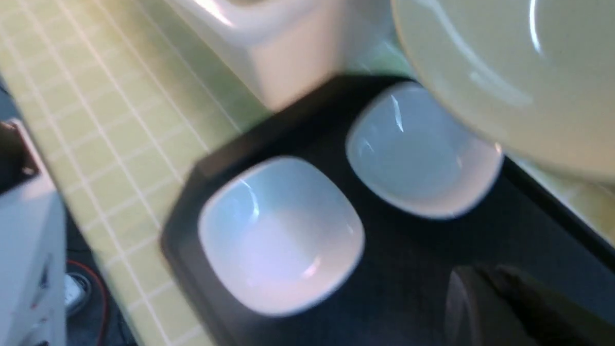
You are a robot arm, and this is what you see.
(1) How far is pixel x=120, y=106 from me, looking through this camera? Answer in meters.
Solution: 0.479m
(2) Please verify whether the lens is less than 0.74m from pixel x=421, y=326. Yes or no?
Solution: yes
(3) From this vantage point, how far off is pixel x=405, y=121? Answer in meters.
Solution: 0.421m
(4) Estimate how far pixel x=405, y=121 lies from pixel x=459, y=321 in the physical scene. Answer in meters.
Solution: 0.327m
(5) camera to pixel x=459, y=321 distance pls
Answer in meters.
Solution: 0.109m
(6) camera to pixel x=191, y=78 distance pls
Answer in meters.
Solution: 0.490m
